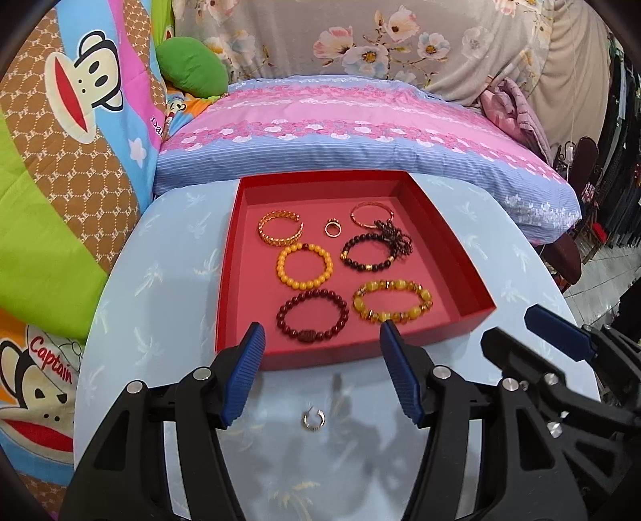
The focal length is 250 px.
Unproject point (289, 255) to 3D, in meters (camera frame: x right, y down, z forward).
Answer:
(-0.036, -0.006, 0.281)

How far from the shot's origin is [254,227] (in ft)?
1.021

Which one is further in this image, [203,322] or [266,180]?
[266,180]

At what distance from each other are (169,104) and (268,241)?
25.47 inches

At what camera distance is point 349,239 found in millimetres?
301

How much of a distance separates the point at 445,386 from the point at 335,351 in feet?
0.369

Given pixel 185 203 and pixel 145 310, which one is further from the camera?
pixel 185 203

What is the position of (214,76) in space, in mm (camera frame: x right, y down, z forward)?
(-385, -665, 647)

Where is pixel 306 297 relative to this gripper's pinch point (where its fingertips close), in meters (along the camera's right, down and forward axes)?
(-0.014, 0.002, 0.113)

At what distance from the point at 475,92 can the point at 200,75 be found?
1.215m

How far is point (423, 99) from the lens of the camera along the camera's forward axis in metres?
0.843

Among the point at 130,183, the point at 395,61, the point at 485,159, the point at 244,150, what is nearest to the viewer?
the point at 130,183

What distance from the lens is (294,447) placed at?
153 millimetres

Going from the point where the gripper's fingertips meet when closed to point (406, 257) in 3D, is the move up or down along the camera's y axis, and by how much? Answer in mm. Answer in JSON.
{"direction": "up", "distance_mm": 38}

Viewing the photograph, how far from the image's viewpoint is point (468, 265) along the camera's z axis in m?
0.220

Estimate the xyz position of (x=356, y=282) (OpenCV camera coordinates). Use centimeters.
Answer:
(3.8, 2.3, 25.9)

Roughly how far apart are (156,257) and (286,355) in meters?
0.233

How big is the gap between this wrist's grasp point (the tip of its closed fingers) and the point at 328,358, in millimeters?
68

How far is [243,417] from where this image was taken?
0.167 meters

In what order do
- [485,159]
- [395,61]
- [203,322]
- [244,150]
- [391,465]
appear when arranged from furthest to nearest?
[395,61], [485,159], [244,150], [203,322], [391,465]

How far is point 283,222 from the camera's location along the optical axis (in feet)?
1.045

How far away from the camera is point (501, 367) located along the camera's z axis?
0.086m

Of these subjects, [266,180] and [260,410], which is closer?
[260,410]

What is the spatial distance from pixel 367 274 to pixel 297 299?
82 millimetres

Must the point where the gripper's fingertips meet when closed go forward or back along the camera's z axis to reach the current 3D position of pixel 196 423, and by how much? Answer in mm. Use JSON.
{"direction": "back", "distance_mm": 79}

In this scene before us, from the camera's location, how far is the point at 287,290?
250 millimetres

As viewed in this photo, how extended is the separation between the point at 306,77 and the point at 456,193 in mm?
919
